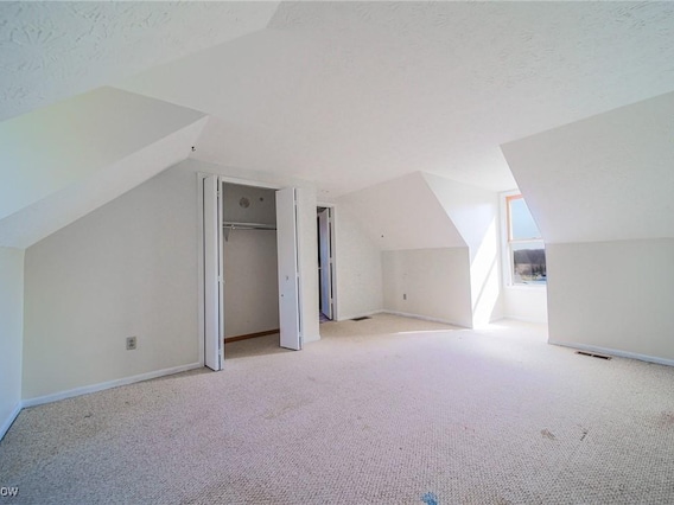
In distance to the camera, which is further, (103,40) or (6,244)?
(6,244)

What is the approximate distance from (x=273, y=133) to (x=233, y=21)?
1.45 metres

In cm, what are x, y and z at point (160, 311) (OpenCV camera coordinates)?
(-188, 63, 300)

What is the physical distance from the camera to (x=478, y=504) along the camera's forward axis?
1.37 metres

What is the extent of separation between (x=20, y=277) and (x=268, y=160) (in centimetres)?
246

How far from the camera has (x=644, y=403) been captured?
2282 mm

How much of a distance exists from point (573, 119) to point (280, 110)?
255 centimetres

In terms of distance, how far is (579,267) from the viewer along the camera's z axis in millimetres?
3654

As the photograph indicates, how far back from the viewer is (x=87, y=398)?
246cm

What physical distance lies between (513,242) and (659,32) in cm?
411

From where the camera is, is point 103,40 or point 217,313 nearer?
point 103,40

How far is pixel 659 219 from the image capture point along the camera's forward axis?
302cm

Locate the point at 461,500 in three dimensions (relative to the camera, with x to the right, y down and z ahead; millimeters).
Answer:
(599, 1205, 1393)

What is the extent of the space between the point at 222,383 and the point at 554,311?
4.15 meters

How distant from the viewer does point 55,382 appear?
2440 millimetres

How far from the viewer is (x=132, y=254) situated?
286 cm

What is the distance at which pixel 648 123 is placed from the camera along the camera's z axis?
2395 mm

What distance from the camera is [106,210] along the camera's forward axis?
8.95ft

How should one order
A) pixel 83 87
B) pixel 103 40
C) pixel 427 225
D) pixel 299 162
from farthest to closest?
pixel 427 225
pixel 299 162
pixel 83 87
pixel 103 40

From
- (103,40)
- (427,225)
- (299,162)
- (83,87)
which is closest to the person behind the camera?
(103,40)

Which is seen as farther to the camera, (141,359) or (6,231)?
(141,359)

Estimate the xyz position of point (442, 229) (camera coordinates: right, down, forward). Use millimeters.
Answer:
(1753, -387, 4814)

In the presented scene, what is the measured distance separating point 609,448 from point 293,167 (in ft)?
12.2
